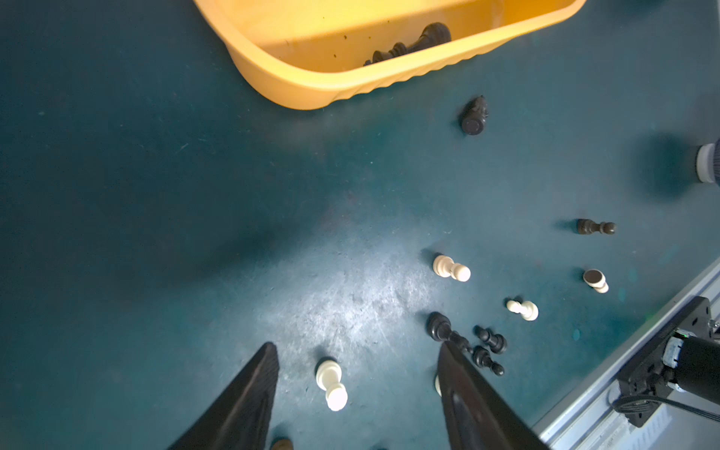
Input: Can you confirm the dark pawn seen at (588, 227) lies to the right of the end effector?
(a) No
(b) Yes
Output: (b)
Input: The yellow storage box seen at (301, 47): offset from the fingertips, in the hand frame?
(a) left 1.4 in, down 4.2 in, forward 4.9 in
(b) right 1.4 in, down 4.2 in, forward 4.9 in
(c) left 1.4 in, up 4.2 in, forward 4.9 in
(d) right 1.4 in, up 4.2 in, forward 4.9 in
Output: (c)
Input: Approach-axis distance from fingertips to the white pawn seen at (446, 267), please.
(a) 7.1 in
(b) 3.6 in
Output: (b)
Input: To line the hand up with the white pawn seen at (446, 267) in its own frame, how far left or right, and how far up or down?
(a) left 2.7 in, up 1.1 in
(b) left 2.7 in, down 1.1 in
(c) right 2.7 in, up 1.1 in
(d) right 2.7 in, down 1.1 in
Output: (d)
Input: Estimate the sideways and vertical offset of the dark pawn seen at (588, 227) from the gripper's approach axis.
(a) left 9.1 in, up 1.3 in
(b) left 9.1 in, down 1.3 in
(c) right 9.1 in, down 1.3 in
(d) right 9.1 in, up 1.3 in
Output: (c)
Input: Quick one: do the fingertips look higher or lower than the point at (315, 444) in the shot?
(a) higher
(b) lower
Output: (a)
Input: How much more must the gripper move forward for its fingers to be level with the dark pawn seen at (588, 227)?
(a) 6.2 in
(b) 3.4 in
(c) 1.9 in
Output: (a)
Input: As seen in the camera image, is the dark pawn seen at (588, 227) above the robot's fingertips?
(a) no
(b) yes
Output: (b)
